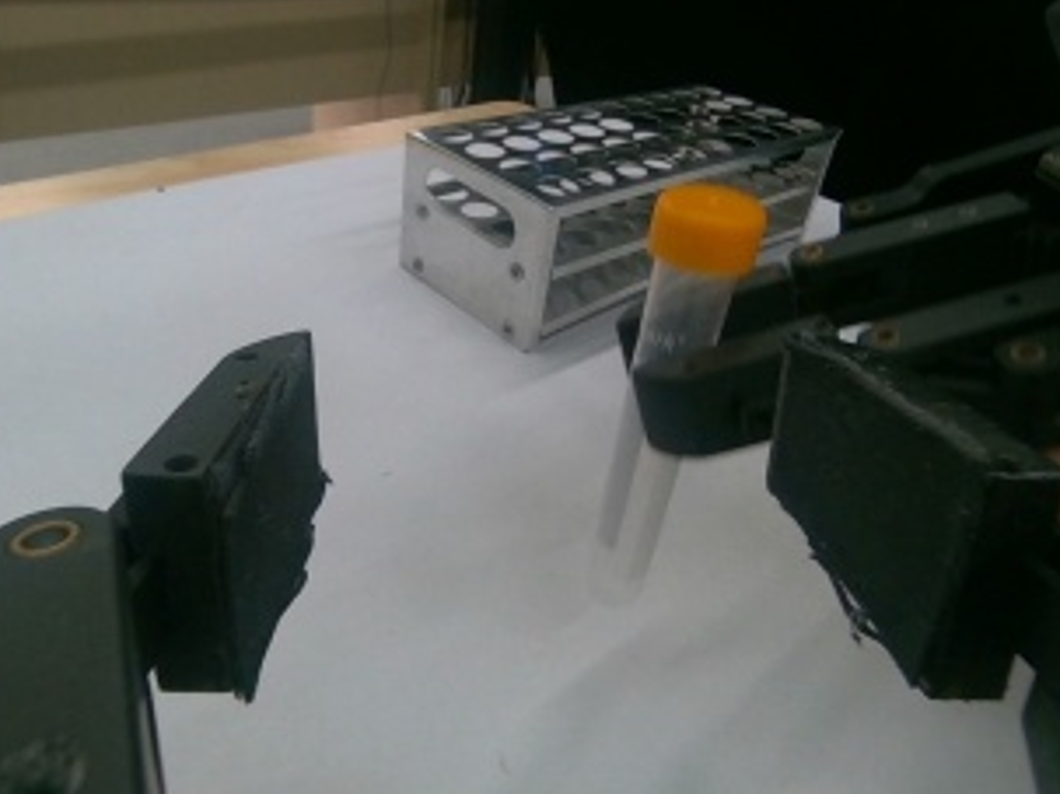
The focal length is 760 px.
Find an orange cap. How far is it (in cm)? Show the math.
Location: (708, 225)
Endpoints: (652, 220), (759, 236)
Size in pixels = √((759 - 652)² + (236 - 220)²) = 108 px
Physical size ≈ 2.0 cm
Distance = focal length · physical size / size in pixels = 760 · 2.0 / 108 = 14.1 cm
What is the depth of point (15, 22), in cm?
132.6
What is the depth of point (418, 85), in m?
1.856
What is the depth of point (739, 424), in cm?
15.4
